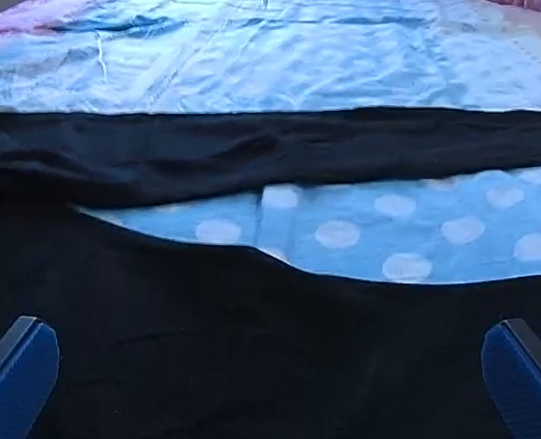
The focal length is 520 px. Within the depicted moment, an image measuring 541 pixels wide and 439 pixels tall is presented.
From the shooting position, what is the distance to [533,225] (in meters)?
0.335

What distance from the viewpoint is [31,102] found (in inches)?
23.79

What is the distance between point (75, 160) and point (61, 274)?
14.6 cm

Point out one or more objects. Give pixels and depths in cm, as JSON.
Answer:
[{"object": "round bed", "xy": [263, 32], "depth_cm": 85.2}]

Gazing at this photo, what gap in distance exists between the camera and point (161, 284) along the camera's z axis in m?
0.315

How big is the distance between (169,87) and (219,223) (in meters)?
0.323

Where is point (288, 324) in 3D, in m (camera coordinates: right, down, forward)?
(0.010, 0.059, 0.285)

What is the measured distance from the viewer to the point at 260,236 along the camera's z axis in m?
0.357

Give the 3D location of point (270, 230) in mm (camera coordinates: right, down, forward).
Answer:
(0, 8, 363)

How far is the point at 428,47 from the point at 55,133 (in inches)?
22.55

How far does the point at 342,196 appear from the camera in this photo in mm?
399

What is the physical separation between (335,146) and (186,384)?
0.276 meters

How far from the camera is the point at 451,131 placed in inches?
19.70

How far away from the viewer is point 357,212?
0.381 meters

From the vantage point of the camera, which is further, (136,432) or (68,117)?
(68,117)

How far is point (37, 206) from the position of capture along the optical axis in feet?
1.272

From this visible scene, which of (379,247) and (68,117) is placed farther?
(68,117)

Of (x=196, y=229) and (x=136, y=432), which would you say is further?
(x=196, y=229)
